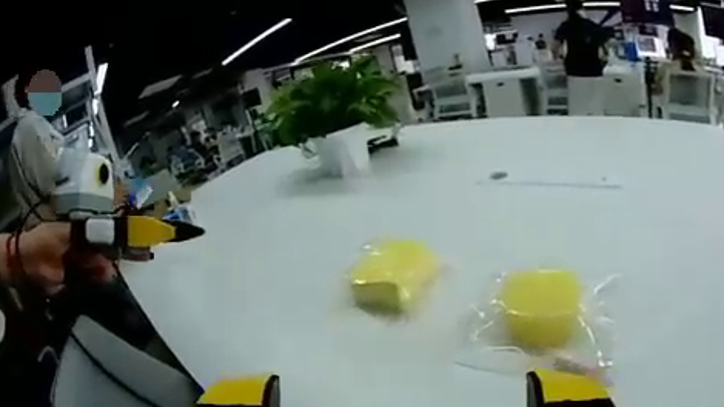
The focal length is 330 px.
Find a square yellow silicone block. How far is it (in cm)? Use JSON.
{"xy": [392, 275], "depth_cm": 35.9}
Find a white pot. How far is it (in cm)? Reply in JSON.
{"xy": [344, 154], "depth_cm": 86.2}
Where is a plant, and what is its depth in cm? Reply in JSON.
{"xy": [336, 97], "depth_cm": 77.5}
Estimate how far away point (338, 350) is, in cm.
32.8
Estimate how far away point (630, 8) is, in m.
1.982
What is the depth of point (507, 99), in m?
2.940
